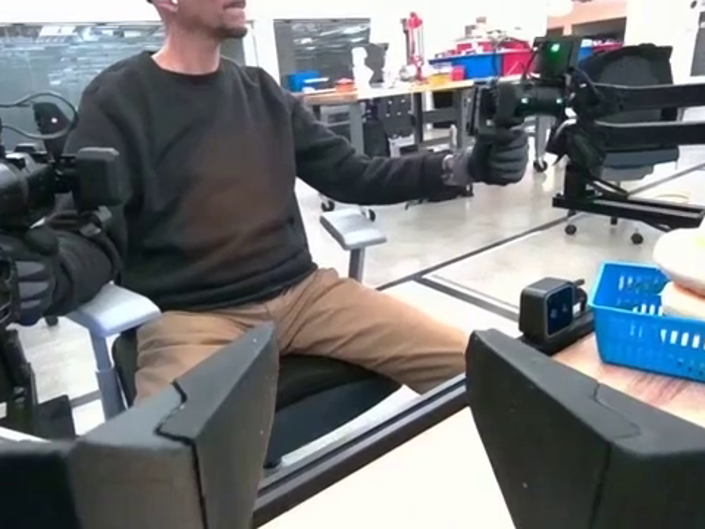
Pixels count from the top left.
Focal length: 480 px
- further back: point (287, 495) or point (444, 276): point (444, 276)
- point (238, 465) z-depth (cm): 7.4
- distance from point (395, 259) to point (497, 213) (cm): 123.5
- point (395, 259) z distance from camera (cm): 305.3
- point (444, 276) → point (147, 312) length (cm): 229.1
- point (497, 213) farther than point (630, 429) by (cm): 378.4
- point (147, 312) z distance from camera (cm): 60.7
